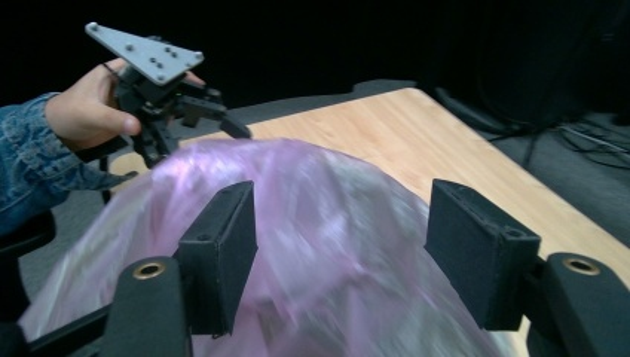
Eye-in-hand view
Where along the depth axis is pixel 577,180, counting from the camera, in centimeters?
144.2 centimeters.
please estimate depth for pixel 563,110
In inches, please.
62.0 inches.
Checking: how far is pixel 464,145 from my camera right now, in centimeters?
55.4 centimeters.
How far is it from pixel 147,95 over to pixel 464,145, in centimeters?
48.5 centimeters.
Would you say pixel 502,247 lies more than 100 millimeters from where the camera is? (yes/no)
No.
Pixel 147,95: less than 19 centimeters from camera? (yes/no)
No.
